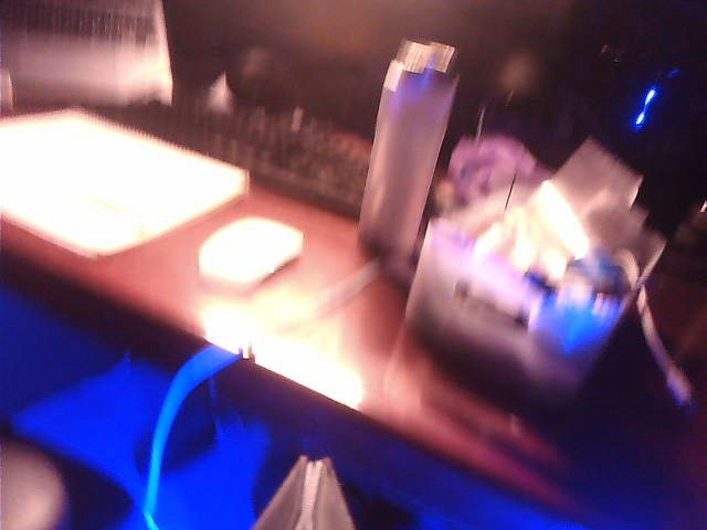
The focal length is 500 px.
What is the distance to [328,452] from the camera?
35.0cm

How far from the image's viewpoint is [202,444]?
1180mm

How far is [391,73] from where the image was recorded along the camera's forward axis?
461 mm

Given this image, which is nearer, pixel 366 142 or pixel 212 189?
pixel 212 189

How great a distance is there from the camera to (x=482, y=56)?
0.754m

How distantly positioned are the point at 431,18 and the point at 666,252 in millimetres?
469

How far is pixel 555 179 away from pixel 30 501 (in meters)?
0.505

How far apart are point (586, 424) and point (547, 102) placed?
60.2 centimetres

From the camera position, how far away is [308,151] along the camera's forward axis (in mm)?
673

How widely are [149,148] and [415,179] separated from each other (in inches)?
13.94

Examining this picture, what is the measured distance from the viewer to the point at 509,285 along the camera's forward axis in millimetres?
346

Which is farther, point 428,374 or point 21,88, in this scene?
point 21,88

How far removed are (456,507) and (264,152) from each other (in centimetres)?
49.8

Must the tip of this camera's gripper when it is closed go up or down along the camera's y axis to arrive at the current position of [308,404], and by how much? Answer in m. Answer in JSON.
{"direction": "down", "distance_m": 0.057}

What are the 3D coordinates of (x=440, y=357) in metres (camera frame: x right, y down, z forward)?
(0.060, 0.071, 0.391)

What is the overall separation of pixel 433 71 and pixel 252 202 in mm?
252

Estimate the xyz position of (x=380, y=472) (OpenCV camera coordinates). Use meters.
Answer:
(0.012, 0.138, 0.337)

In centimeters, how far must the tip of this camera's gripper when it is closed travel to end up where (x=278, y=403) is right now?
27.2

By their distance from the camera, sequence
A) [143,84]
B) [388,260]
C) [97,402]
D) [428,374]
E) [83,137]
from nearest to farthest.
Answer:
1. [428,374]
2. [388,260]
3. [83,137]
4. [143,84]
5. [97,402]

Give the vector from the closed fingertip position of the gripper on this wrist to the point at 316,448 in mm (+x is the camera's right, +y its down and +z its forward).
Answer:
(-23, 91, 259)

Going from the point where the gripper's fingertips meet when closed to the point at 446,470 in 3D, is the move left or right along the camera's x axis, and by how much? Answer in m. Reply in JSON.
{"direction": "right", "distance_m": 0.062}

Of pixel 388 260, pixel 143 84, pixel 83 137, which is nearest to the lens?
pixel 388 260

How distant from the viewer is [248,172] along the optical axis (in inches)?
24.45

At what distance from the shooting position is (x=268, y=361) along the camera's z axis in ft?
1.152

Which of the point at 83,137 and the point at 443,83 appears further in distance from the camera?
the point at 83,137

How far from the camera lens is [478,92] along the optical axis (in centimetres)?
77.8

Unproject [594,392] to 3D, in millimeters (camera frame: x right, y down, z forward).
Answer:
(178, 97, 388)
